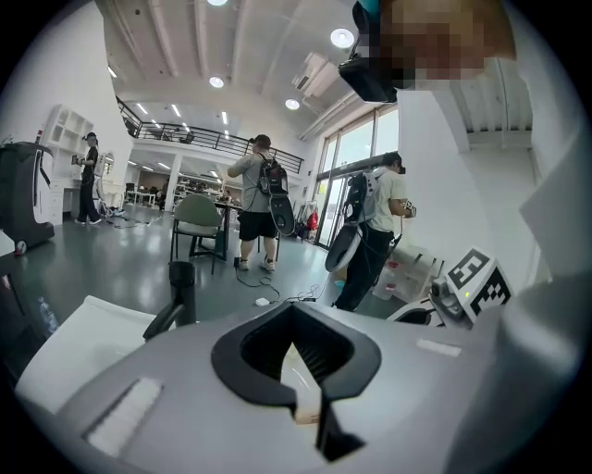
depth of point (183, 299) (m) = 0.18
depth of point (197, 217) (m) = 1.13
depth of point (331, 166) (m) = 4.63
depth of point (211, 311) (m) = 0.86
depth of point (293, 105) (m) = 4.02
